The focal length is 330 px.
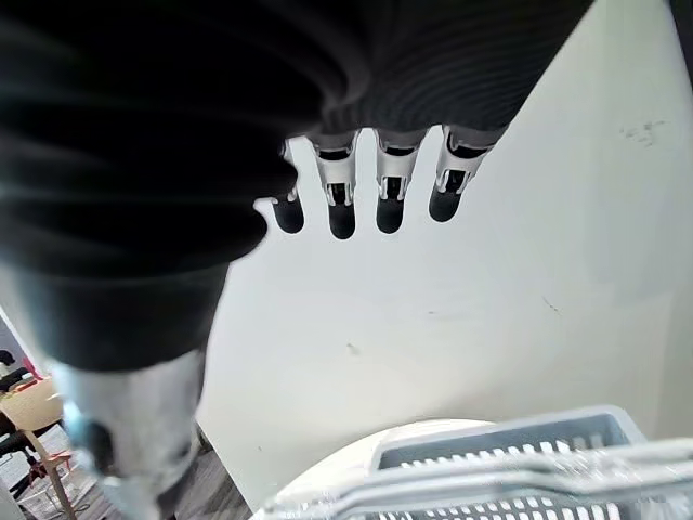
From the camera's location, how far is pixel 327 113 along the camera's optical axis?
0.219 ft

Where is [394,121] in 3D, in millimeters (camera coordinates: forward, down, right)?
(76, -35, 13)

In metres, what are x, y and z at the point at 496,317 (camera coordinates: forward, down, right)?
(0.482, 0.066, 0.234)

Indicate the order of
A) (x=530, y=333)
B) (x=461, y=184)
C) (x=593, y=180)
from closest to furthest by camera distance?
(x=461, y=184), (x=593, y=180), (x=530, y=333)

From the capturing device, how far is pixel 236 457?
69.4 cm

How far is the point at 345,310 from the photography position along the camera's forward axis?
1.738 feet

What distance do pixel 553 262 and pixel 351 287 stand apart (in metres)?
0.281

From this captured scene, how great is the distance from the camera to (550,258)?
1.432ft

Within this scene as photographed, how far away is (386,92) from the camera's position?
0.219 feet

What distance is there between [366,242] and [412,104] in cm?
41.7

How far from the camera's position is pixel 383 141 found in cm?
13.2

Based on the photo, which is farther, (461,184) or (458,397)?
(458,397)

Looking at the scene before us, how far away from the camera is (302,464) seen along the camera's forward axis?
0.656 meters

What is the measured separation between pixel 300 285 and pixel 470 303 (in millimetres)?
263

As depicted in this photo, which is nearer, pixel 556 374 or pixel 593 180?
pixel 593 180

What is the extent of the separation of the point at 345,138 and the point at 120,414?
0.107 meters

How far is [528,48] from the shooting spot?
61 mm

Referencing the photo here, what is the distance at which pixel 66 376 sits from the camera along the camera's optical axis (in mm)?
61

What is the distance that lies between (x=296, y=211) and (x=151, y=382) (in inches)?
5.29

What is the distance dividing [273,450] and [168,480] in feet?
2.165

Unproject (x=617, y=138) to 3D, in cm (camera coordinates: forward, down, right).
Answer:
(36.9, -15.4, 31.9)

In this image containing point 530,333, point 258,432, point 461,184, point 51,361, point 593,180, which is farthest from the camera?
point 258,432

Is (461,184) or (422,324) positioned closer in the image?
(461,184)
